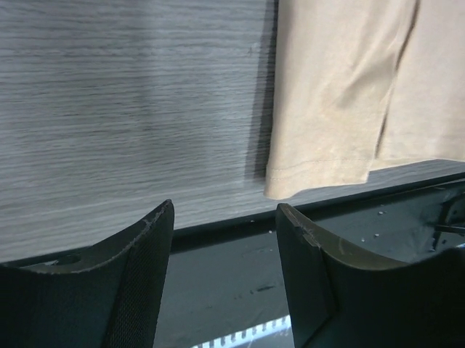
the tan cloth at (370, 81) L-R distance from jaws (meters; use signs: + is right)	0.107
the tan cloth at (370, 81) distance along gripper axis (meters)	0.106
